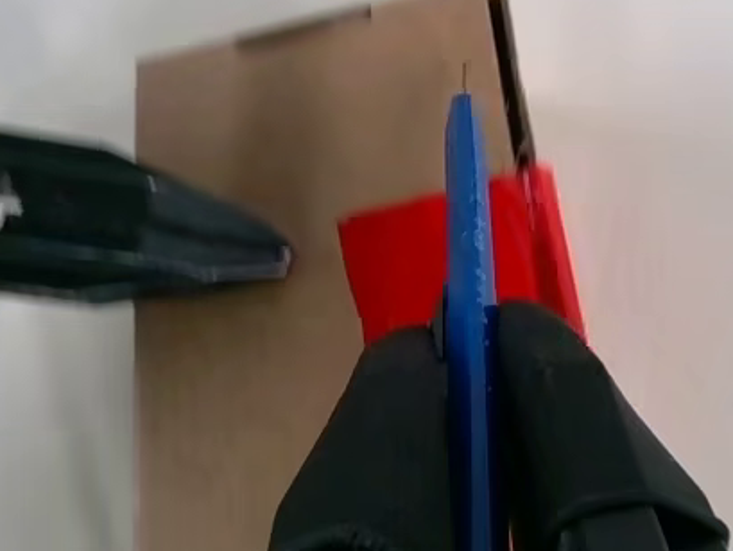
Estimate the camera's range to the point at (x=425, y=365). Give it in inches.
3.0 in.
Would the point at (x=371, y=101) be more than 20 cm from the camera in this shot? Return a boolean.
False
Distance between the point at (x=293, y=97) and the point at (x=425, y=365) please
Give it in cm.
9.9 cm.
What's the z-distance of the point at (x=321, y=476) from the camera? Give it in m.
0.063 m.
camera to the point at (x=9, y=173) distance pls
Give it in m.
0.137 m.
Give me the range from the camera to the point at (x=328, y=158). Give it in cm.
15.2 cm.
